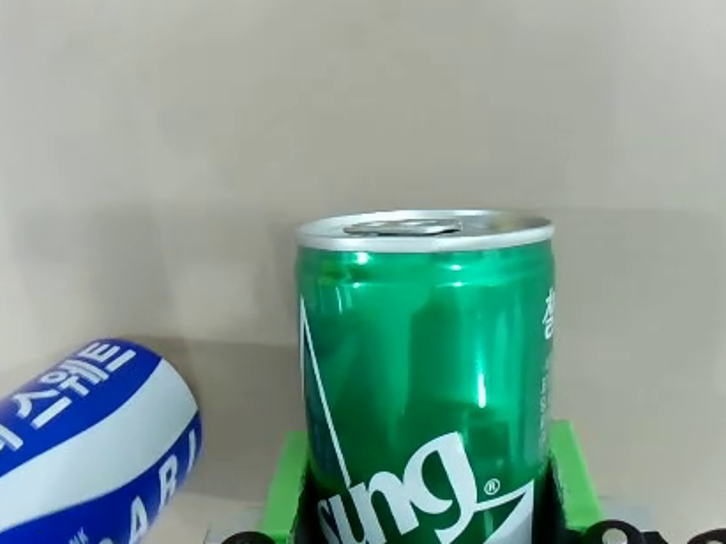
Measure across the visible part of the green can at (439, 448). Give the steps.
Actual span: about 4.7 cm
Edges: (308, 448), (546, 448)
Span in the image = 546 - 308 = 238 px
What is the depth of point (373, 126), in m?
0.163
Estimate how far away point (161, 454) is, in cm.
15.1
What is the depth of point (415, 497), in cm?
11.2
